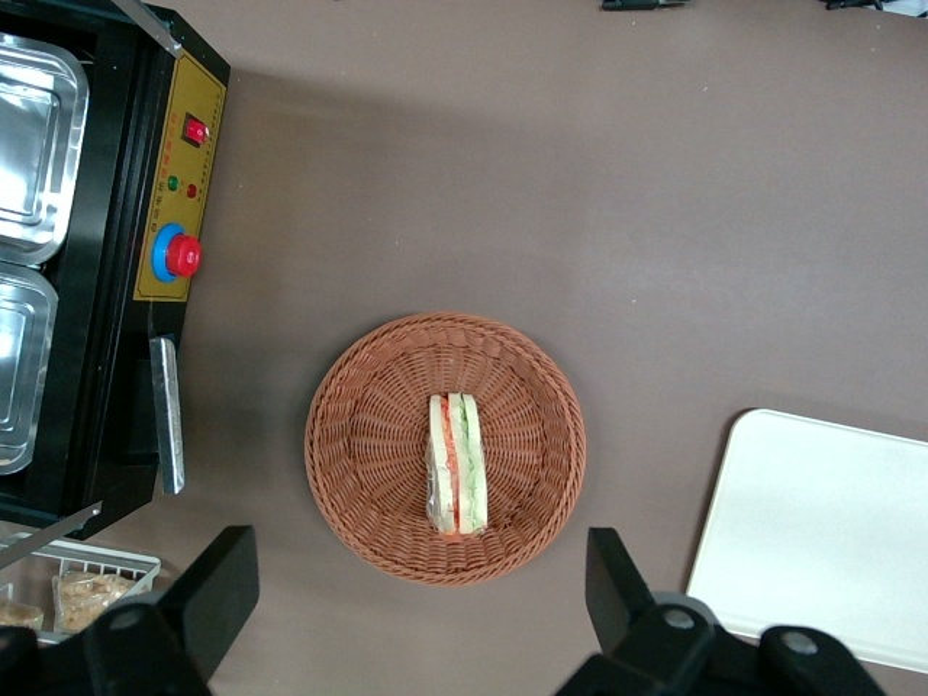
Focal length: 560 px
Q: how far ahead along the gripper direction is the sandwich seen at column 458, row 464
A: 14.8in
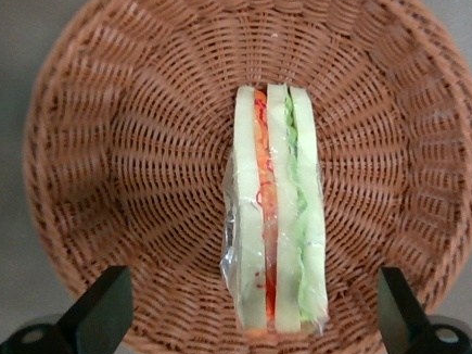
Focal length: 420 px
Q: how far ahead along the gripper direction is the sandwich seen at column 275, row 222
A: 2.6in
